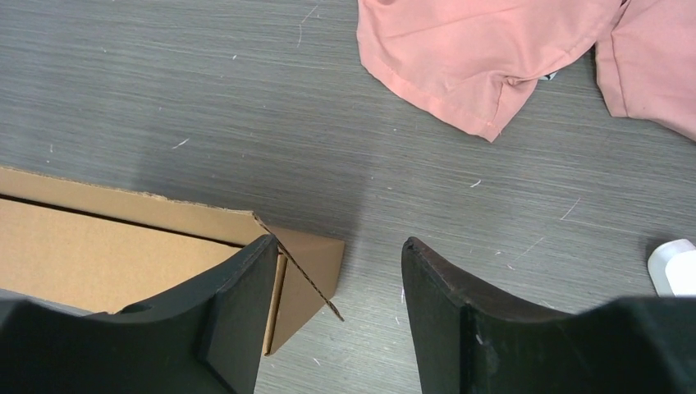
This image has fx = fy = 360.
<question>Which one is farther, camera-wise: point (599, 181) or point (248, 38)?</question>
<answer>point (248, 38)</answer>
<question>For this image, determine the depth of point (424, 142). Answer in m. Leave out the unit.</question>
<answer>0.378</answer>
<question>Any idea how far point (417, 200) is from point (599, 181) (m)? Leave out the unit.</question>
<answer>0.177</answer>
